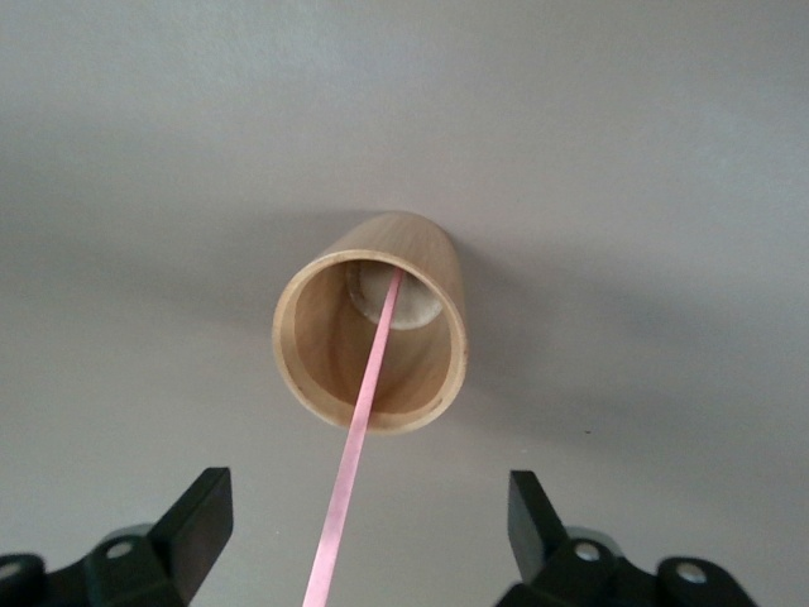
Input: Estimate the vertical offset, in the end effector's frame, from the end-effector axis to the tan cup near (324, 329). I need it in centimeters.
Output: Up: 3.6cm.
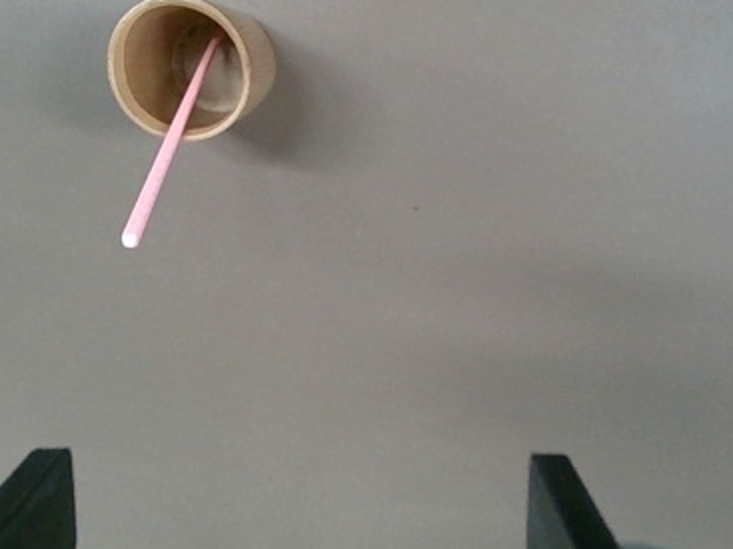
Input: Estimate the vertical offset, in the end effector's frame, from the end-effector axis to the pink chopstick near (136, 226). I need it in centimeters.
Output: Up: 1.5cm.
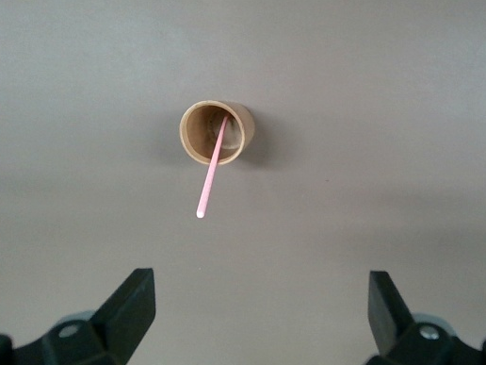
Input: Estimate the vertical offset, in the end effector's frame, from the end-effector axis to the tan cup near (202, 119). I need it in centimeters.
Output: Up: 5.7cm.
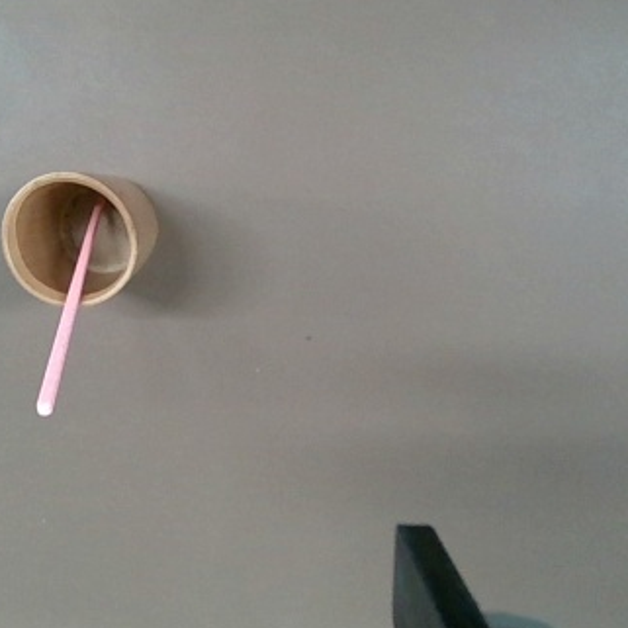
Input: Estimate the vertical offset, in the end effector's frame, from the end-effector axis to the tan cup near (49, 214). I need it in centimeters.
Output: Up: 5.4cm.
